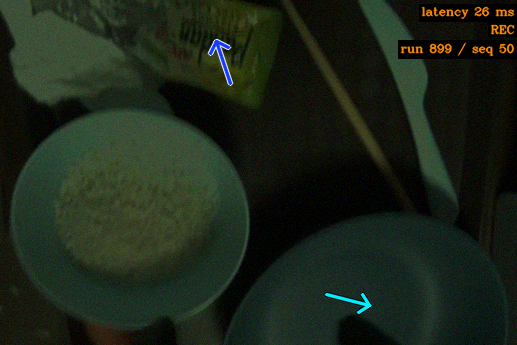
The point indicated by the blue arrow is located 172 millimeters from the end effector's fingertips.
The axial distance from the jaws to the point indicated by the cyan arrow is 144 millimeters.
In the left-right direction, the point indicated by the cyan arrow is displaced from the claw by 84 millimeters to the right.
